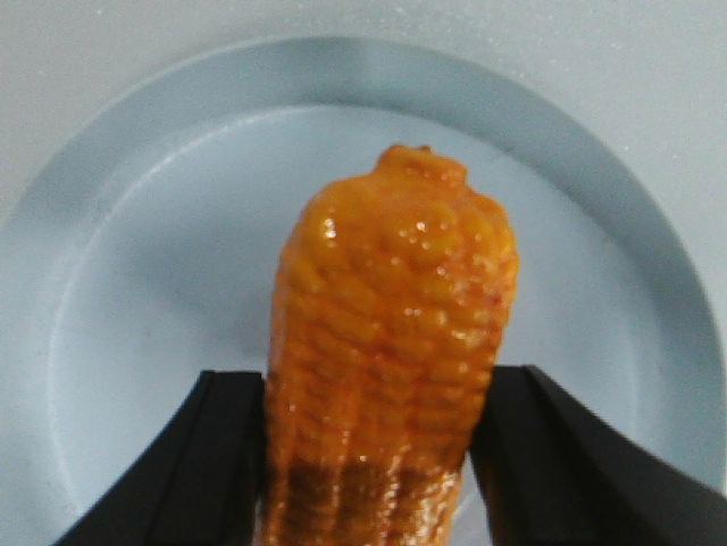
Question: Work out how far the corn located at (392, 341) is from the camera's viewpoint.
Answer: About 3.6 in.

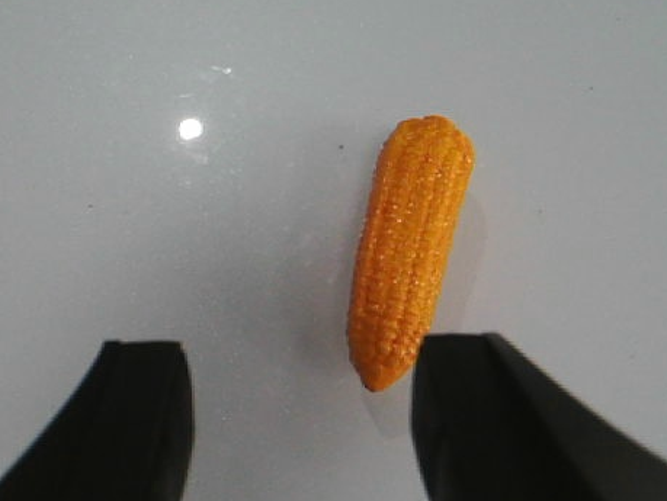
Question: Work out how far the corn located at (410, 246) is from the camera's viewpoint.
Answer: About 13.0 in.

